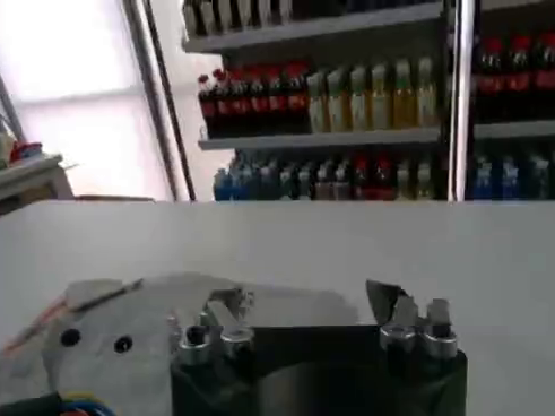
distance camera to the spot at (267, 267): 0.43 m
farthest of the spot at (245, 305) and the spot at (209, 152): the spot at (209, 152)
more remote of the spot at (16, 275) and the spot at (409, 45): the spot at (409, 45)
lens-to-spot at (206, 95) distance: 1.44 m
line length the spot at (245, 305) to the spot at (16, 275): 0.35 m
the spot at (54, 19) camera depth: 2.29 m
